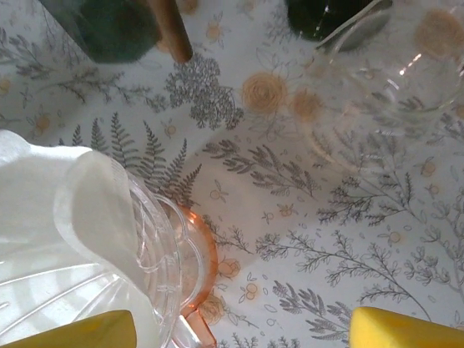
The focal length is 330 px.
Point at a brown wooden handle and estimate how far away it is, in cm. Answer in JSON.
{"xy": [166, 12], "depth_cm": 23.6}
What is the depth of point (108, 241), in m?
0.13
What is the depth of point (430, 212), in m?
0.28
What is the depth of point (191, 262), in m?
0.29
